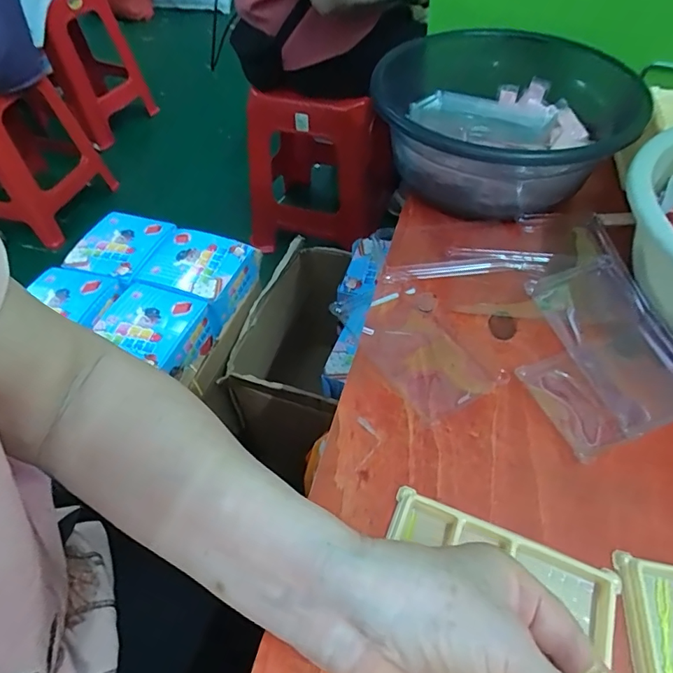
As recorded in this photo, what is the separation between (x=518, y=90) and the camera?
1.894 feet

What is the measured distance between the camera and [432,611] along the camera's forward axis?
0.18 meters

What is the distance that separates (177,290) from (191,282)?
0.03m

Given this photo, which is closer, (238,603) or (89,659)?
(238,603)

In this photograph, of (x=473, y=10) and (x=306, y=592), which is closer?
(x=306, y=592)

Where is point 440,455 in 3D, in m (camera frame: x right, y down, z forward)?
(0.076, 0.086, 0.339)

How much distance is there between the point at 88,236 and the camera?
2.863 ft

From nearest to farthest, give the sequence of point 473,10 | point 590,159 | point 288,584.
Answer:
1. point 288,584
2. point 590,159
3. point 473,10

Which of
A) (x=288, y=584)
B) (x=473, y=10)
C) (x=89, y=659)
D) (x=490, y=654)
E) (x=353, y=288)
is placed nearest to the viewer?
(x=490, y=654)

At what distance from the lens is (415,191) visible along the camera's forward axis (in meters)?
0.51

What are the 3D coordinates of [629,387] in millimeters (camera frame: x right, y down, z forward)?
(233, 41, 369)

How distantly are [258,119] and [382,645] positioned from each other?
119.7 centimetres

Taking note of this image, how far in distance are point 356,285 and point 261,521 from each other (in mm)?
625

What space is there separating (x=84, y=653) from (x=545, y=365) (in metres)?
0.39

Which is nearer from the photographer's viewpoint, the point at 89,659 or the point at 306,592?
the point at 306,592

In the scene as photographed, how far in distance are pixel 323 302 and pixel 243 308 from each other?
26.0 centimetres

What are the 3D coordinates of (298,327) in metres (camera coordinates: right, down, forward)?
(-0.094, -0.023, 1.146)

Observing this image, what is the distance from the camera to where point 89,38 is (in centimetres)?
186.8

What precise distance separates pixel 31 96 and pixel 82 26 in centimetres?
34.6

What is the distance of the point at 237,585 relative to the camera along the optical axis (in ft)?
0.71

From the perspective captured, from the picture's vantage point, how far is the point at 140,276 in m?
0.82

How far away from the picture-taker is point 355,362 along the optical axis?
0.38 m

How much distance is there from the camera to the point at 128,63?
71.01 inches
